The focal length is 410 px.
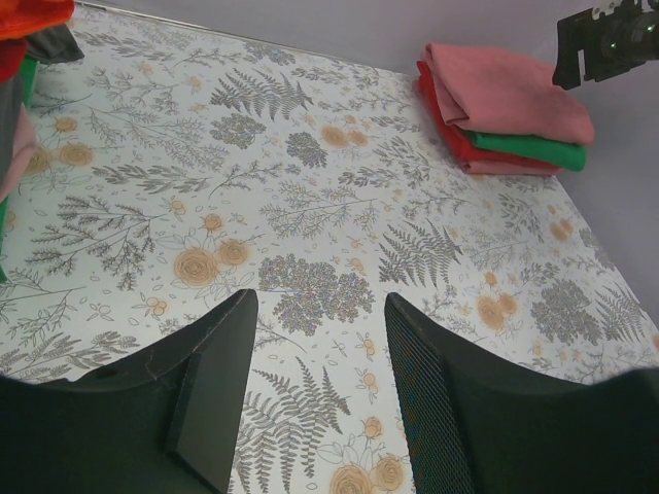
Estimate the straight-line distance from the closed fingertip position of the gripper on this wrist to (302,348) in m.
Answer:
0.243

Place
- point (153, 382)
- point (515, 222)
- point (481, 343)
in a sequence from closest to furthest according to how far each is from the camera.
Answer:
point (153, 382), point (481, 343), point (515, 222)

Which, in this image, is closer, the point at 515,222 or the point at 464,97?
the point at 464,97

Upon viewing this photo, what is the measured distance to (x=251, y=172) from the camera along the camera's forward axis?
1.525 ft

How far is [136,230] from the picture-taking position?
371 millimetres

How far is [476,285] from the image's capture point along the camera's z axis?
20.81 inches

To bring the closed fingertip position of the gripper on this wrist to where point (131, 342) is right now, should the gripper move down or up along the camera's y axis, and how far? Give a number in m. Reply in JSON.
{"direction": "down", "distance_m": 0.055}

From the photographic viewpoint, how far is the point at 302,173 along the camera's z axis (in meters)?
0.499

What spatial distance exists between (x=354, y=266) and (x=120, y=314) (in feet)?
0.795

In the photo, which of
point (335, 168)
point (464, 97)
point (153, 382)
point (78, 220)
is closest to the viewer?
point (153, 382)

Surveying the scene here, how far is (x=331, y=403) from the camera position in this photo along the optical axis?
0.364 metres

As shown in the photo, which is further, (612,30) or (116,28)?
(612,30)

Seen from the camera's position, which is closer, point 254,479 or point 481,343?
point 254,479

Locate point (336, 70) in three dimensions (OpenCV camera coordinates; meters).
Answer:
(0.024, -0.293, 0.653)

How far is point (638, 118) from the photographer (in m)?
0.696

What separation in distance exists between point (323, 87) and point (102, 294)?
0.441m

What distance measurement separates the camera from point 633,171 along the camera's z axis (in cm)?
70.6

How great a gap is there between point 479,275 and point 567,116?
1.123 ft

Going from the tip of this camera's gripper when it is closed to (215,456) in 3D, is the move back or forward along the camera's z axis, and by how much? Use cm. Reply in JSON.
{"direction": "back", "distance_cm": 5.3}

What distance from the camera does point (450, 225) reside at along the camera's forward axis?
22.40 inches

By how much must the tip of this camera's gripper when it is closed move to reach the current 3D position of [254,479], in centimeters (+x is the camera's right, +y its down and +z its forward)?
(-5.0, 15.8, 15.9)

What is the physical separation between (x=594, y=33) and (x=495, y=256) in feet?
1.111

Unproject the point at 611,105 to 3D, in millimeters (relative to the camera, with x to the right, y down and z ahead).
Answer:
(531, -266, 730)

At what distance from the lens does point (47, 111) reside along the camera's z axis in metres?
0.394

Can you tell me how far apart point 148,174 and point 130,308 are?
0.476 ft

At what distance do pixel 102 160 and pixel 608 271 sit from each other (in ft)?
2.569

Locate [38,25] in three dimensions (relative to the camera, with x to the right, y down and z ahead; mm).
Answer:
(-175, -139, 247)
